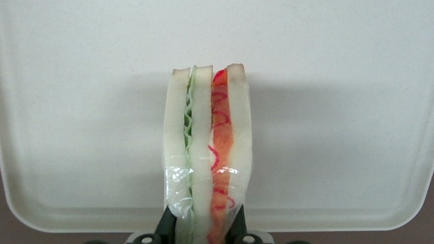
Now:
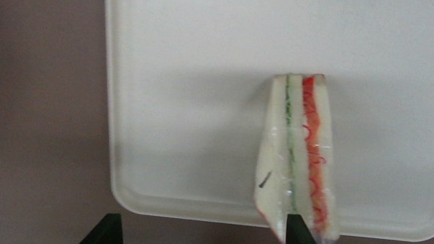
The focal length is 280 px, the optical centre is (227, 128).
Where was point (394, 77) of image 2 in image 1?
[345, 33]
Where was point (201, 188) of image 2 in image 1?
[128, 191]
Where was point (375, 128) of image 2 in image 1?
[330, 98]
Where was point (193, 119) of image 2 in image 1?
[107, 103]
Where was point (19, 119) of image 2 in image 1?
out of view
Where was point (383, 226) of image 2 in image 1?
[353, 216]
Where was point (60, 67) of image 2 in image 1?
out of view
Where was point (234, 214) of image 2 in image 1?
hidden
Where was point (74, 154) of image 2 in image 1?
out of view
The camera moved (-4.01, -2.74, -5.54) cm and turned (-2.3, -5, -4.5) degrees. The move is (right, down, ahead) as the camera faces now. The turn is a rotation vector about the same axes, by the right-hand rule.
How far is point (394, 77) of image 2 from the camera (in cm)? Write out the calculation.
Same point in image 1: (345, 33)
Lens distortion: small
With the camera's turn undone = (345, 33) rotated by (2.3, 5, 4.5) degrees = (385, 27)
Parallax in y = 27 - 77 = -50 px
Pixels from centre = 27 - 128 = -101 px
Depth = (focal length * move down - pixels from centre * move ahead) / parallax = (280 * (-2.74) - (-101) * (-5.54)) / (-50) = (-767.2 - 559.54) / (-50) = -1326.74 / (-50) = 26.5 cm
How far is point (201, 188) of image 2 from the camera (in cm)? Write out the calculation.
Same point in image 1: (128, 191)
Lens distortion: small
With the camera's turn undone = (128, 191) rotated by (2.3, 5, 4.5) degrees = (151, 171)
Parallax in x = 151 - 201 = -50 px
Pixels from centre = 151 - 227 = -76 px
Depth = (focal length * move right - pixels from centre * move ahead) / parallax = (280 * (-4.01) - (-76) * (-5.54)) / (-50) = (-1122.8 - 421.04) / (-50) = -1543.84 / (-50) = 30.9 cm
